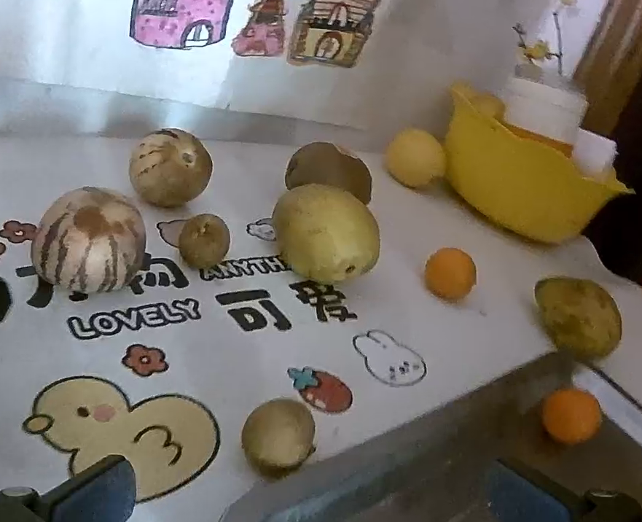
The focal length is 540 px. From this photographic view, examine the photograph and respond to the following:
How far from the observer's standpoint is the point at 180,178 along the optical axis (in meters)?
0.309

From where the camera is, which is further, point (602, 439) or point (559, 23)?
point (559, 23)

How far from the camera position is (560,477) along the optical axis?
24.3 cm

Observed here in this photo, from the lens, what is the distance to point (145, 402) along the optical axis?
196mm

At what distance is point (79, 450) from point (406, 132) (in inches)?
17.10

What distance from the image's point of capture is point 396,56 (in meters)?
0.502

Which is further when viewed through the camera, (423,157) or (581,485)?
(423,157)

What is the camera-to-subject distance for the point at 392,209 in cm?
45.9

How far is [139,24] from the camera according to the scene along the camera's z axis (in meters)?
0.340

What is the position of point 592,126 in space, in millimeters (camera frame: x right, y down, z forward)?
(318, -166, 574)

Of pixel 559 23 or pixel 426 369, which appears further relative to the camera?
pixel 559 23

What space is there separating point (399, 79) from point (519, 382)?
0.346m

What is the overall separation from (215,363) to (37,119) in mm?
240

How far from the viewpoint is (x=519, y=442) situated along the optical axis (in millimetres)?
255

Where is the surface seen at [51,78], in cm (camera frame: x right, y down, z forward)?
(-17.1, -12.2, 30.8)

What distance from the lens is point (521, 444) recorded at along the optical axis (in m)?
0.254

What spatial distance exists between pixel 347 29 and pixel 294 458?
0.383 m
